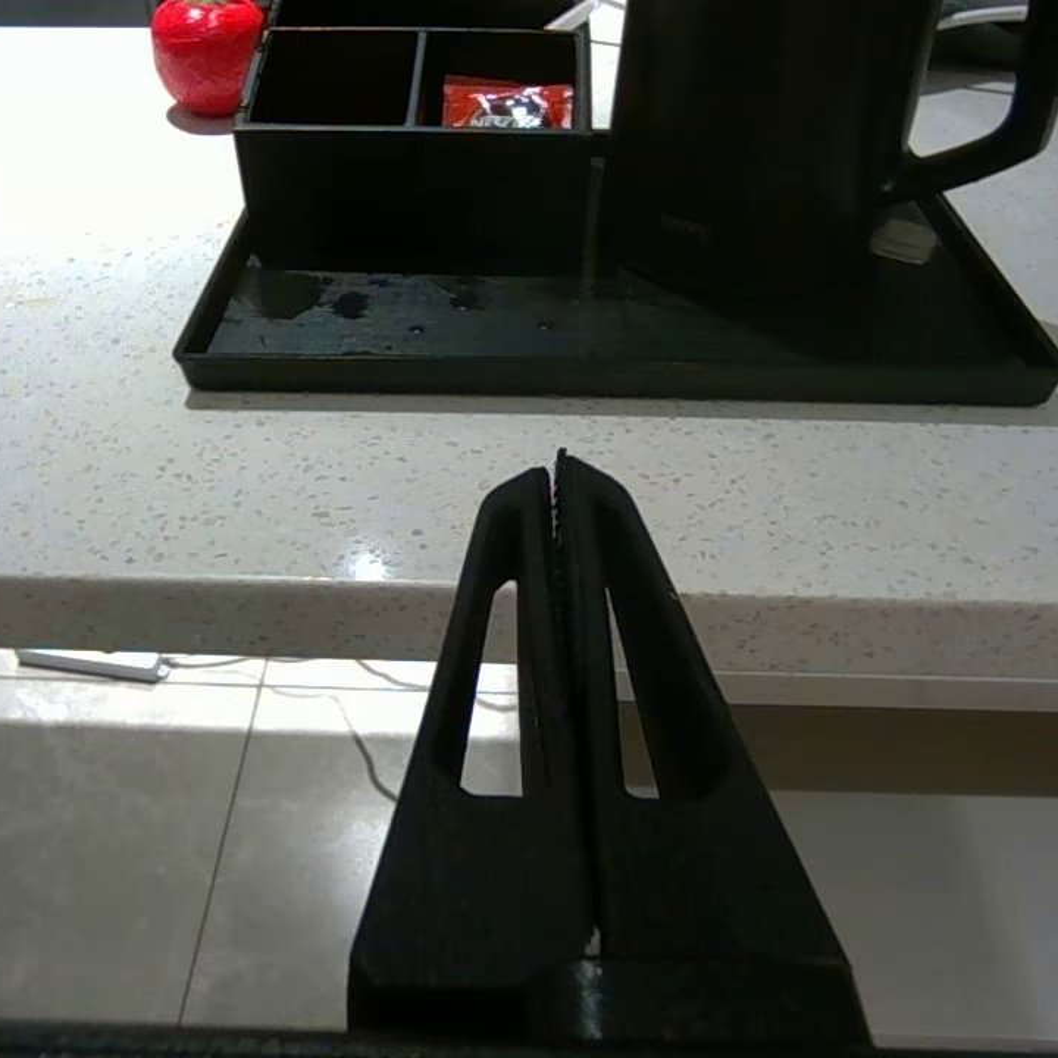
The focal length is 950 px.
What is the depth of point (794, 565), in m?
0.297
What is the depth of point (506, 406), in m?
0.360
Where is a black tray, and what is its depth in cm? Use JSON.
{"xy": [926, 335], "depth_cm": 38.3}
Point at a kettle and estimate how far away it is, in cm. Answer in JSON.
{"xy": [763, 166], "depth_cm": 38.2}
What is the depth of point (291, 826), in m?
1.074
